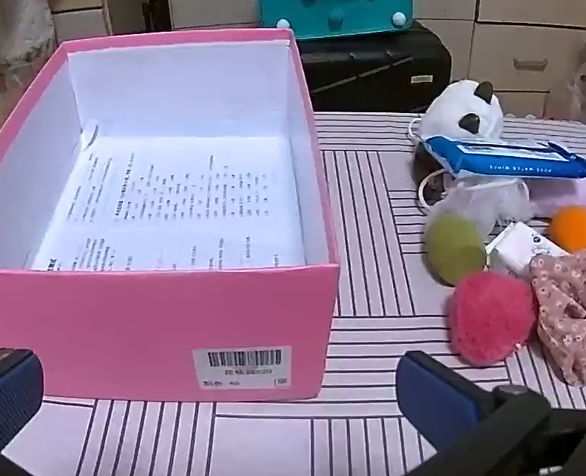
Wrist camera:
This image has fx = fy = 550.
Along the viewing direction, how far away is the blue wipes pack at pixel 508,159? Give it in millimeters.
Answer:
382 mm
What's the range from the camera to the panda plush at pixel 460,118? Give it in millimeters.
Answer:
448 mm
how far is it the striped table at pixel 209,443 to the blue wipes pack at pixel 508,159
Give it in millimeters.
Answer:
281 mm
Distance of the green ball at pixel 454,249 relative to the pink pompom at pixel 493,318? Give it in millimeters.
Answer:
63 mm
Tell me if the striped table at pixel 209,443 is nearer to the camera than 210 mm.
Answer:
nope
What distance is the pink pompom at pixel 493,318 from the camera at? Give it in millimeters.
Answer:
310 mm
What's the camera's distance to the orange ball at pixel 573,225? Give it in millimeters.
Answer:
383 mm
How much distance separates the camera from the open pink box at pixel 135,318? Give it in millimeters.
Answer:
246 mm
